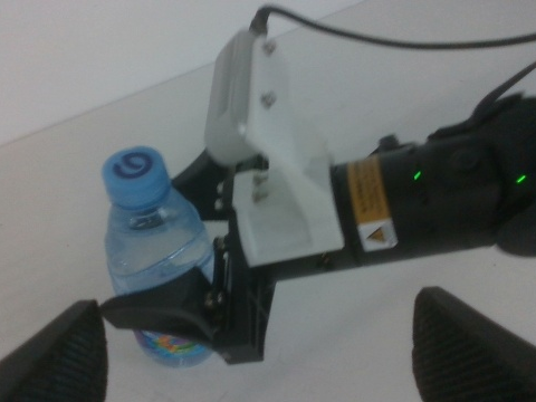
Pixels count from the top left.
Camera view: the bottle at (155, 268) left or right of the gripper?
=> left
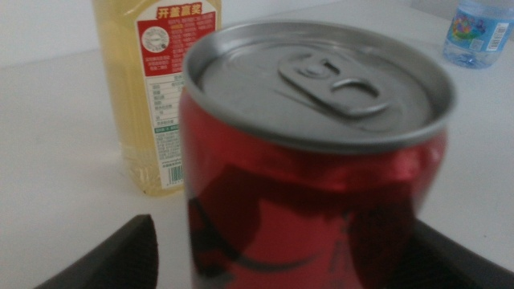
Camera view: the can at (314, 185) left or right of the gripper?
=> right
